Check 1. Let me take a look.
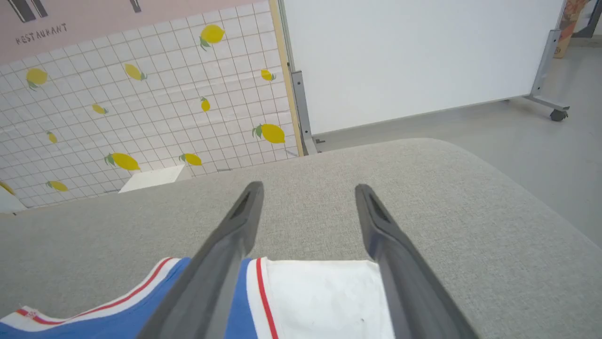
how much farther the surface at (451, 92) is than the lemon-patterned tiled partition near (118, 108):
29.1 centimeters
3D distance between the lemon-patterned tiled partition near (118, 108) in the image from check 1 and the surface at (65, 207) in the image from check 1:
52.3 centimeters
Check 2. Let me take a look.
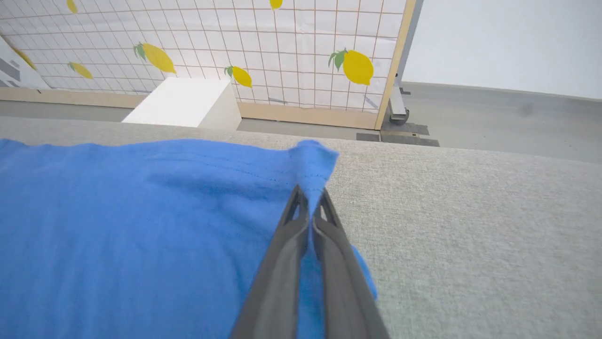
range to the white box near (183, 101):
65.6 centimeters
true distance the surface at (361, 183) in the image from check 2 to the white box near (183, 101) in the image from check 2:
64.5 centimeters
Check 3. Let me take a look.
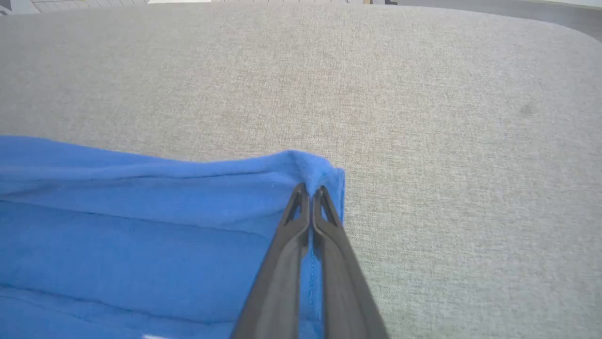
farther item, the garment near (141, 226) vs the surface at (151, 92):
the surface at (151, 92)
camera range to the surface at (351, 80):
20.2 centimeters
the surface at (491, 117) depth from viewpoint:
18.2 centimeters
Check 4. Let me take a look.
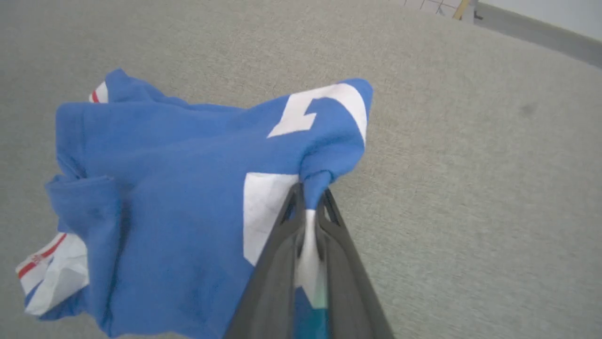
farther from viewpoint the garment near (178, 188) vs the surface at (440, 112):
the surface at (440, 112)
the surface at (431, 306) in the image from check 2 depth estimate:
12.0 centimeters
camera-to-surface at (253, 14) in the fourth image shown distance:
25.4 centimeters
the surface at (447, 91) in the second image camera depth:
81.2 centimeters
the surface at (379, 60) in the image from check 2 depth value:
59.3 centimeters
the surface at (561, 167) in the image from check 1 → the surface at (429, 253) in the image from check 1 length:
99.0 centimeters
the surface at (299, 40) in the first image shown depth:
90.1 centimeters
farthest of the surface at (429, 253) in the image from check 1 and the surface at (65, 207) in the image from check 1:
the surface at (65, 207) in the image from check 1
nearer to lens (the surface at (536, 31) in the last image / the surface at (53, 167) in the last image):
the surface at (53, 167) in the last image
